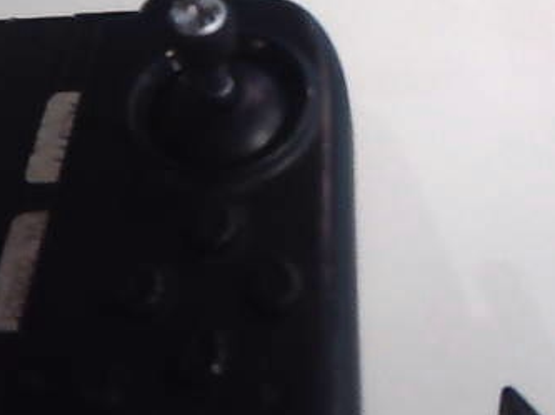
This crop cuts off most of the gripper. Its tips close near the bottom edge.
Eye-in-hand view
Q: Fingertips: closer than 1.9 centimetres to the remote control?
A: No.
